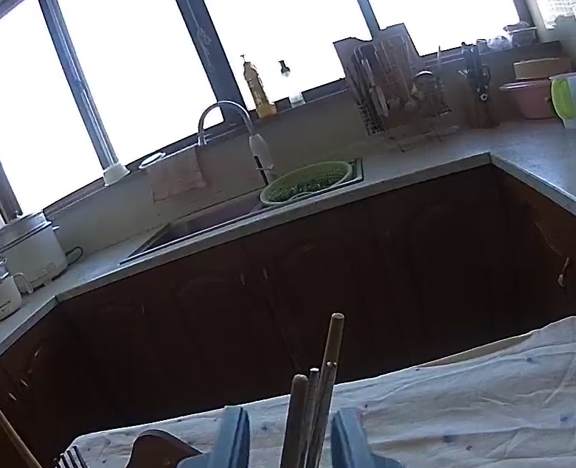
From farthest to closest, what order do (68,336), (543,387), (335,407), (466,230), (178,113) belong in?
(178,113)
(68,336)
(466,230)
(335,407)
(543,387)

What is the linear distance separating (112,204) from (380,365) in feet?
4.39

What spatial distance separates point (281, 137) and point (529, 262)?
101.9 cm

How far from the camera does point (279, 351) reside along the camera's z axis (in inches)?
53.94

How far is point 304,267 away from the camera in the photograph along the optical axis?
4.178 ft

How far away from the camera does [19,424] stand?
107.3 centimetres

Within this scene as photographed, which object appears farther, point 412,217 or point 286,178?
point 286,178

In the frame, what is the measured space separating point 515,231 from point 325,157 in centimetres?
80.9

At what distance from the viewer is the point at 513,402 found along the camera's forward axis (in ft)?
1.17

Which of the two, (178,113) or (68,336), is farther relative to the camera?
(178,113)

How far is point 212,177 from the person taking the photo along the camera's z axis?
178.0 cm

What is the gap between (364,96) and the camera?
1.45 meters

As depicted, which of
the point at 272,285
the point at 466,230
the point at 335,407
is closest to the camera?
the point at 335,407

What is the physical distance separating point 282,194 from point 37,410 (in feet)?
3.38

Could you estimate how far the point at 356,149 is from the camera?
5.441 feet

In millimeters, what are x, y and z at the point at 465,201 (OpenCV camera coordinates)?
(468, -96, 1146)

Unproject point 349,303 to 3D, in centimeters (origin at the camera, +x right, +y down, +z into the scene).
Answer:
(17.7, 19.8, 129.0)

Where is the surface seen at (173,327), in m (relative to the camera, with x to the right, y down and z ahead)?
(-0.364, 0.292, 1.390)

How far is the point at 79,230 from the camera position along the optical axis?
1.98 meters

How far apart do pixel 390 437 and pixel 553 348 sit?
191mm

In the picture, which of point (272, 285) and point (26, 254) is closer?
point (272, 285)

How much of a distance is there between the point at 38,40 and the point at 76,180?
775 millimetres

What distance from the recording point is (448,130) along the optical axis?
1472 millimetres
